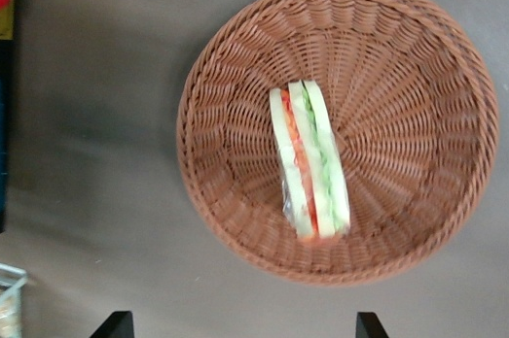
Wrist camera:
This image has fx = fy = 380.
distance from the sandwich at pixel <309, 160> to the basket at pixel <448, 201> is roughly 6in
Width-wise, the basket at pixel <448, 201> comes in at 12in.
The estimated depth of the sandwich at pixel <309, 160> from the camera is 13in.
